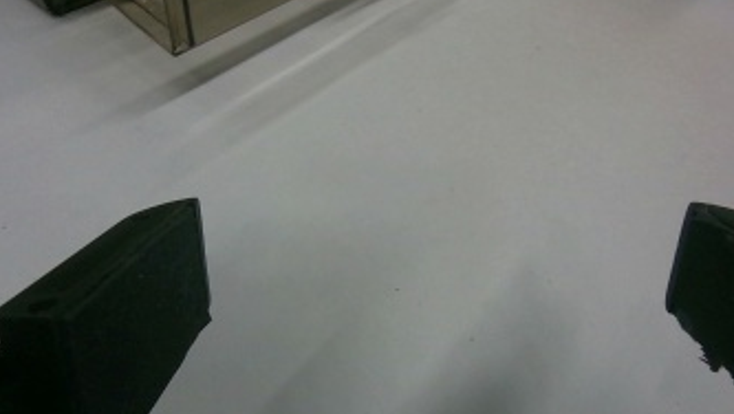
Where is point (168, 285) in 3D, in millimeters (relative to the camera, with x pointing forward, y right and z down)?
(76, -31, 12)

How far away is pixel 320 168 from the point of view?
0.566 ft

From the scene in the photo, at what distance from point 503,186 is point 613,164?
0.052 m

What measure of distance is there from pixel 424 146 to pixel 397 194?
2.7 cm

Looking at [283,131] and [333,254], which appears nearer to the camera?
[333,254]

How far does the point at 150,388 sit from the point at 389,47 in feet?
0.601

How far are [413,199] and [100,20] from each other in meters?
0.160

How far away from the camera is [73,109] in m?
0.180

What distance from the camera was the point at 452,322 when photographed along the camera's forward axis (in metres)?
0.141

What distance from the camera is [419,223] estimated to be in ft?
0.530

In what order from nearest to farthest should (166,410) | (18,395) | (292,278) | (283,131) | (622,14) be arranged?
(18,395), (166,410), (292,278), (283,131), (622,14)

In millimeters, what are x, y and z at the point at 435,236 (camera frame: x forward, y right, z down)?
(159, 23, 10)

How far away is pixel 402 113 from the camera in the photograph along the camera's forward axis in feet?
0.636

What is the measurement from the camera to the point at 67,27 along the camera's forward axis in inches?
8.15

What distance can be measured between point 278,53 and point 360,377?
0.143 meters

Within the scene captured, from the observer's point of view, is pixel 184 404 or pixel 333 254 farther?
pixel 333 254

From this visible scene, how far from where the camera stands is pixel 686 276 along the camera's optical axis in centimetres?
8.2

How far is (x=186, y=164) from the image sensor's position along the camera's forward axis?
0.554ft

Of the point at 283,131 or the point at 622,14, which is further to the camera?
the point at 622,14

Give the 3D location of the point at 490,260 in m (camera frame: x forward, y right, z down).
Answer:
(0.155, 0.041, 0.018)

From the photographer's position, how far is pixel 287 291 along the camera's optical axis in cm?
14.3

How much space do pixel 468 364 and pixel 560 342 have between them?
30mm

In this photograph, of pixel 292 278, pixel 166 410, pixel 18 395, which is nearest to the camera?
pixel 18 395
